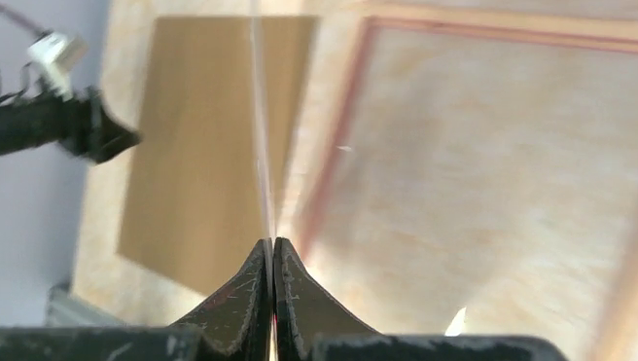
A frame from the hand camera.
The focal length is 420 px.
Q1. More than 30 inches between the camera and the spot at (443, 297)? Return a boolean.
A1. false

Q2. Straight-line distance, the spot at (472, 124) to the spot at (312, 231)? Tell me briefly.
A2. Around 8.7 inches.

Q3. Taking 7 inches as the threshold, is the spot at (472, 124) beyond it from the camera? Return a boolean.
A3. true

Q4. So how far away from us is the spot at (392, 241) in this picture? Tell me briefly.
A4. Approximately 19.0 inches.

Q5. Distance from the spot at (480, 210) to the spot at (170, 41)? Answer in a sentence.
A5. I'd say 20.5 inches.

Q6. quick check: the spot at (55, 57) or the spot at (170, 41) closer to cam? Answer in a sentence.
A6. That's the spot at (55, 57).

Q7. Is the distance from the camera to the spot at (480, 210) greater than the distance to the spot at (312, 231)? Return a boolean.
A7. false

